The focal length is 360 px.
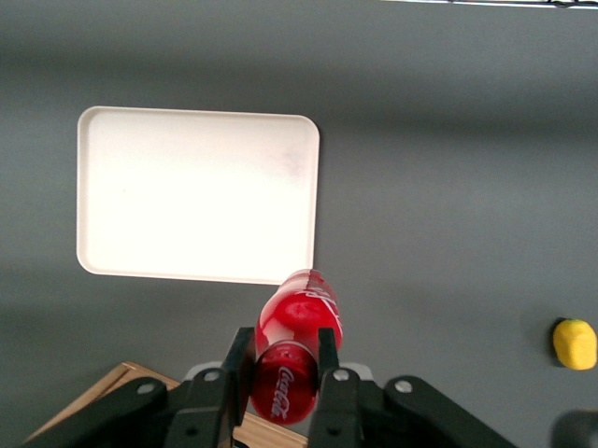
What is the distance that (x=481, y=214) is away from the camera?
569mm

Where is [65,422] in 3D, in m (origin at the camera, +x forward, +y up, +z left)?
(0.090, -0.050, 0.060)

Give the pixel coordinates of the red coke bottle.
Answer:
(298, 341)

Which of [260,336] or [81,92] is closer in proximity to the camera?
[260,336]

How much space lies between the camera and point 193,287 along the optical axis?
58.2 cm

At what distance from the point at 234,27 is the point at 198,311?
452 mm

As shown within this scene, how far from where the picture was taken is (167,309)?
58.5cm

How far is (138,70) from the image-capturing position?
560 mm

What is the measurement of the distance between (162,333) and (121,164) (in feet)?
0.923

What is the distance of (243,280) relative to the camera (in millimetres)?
579

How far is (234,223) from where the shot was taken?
574 mm

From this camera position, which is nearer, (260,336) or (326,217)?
(260,336)

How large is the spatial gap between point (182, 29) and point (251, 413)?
2.036 ft

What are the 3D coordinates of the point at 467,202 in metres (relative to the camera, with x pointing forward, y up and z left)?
(0.568, 0.035, -0.260)

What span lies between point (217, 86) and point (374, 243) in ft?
1.145

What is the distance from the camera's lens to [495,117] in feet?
1.832

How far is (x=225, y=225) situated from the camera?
57.5 cm
